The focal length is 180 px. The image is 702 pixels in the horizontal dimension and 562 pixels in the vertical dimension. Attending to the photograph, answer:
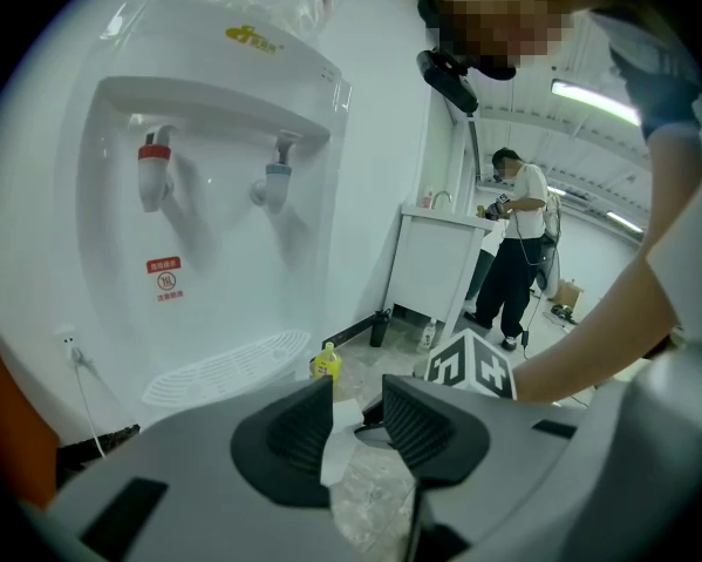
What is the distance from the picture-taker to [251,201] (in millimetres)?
179

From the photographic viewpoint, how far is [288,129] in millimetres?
162

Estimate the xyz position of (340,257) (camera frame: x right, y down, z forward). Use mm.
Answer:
(-44, -97, 725)

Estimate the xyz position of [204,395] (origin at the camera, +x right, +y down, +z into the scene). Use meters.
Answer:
(-0.157, 0.120, 0.134)

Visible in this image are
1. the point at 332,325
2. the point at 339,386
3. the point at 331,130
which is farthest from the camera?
the point at 332,325

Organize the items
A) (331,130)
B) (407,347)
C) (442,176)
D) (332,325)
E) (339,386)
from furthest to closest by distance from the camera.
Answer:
(442,176), (407,347), (332,325), (339,386), (331,130)

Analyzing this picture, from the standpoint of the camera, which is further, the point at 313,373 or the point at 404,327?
the point at 404,327

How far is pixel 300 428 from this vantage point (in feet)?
0.24

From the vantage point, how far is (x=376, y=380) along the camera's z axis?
2.380ft

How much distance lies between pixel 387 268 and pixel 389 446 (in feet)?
3.21

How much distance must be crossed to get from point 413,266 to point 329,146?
92.7cm

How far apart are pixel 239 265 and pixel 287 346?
13.0 cm

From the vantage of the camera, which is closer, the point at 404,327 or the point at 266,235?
the point at 266,235

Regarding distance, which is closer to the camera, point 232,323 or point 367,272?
point 232,323

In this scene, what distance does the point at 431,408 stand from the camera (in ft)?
0.21

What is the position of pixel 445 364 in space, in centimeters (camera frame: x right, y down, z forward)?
(8.9, 7.7, 14.3)

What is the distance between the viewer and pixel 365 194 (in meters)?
0.72

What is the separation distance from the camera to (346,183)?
0.62 meters

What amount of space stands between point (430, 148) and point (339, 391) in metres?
2.36

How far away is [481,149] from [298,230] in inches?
184.82

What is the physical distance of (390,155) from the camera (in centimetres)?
76.2

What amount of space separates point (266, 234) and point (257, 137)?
4.46 inches

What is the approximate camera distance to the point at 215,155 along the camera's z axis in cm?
13.1
